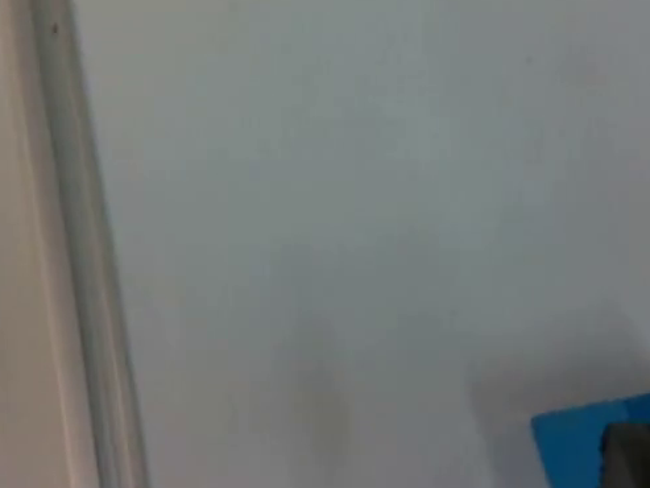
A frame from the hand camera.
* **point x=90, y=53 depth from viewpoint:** 0.241m.
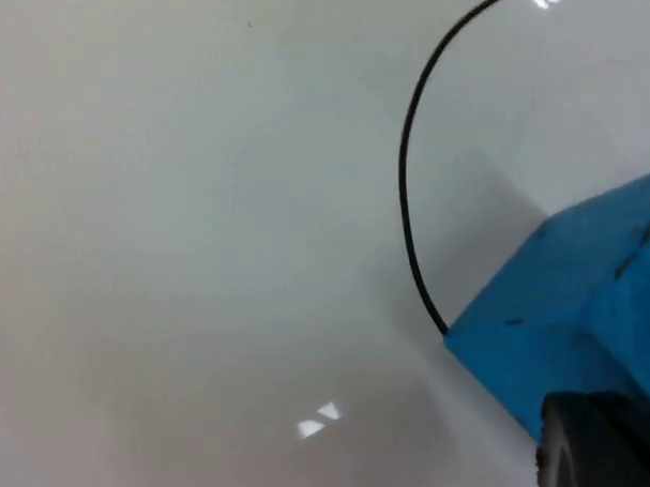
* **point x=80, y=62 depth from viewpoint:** 0.156m.
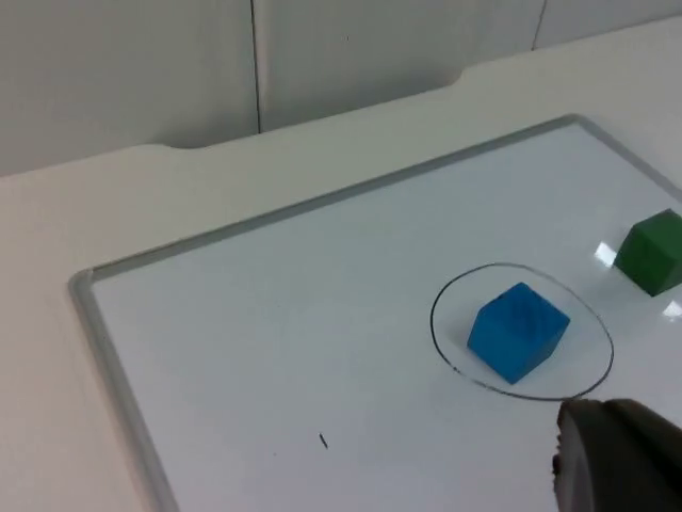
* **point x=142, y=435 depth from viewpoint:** 0.461m.
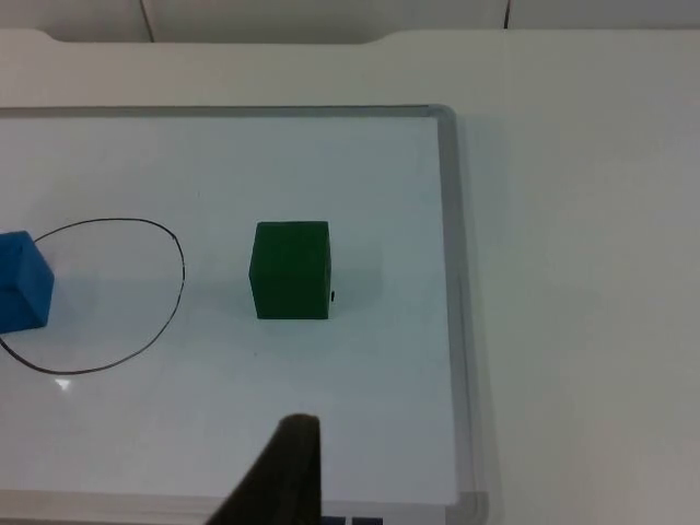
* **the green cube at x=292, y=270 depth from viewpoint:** 0.421m.
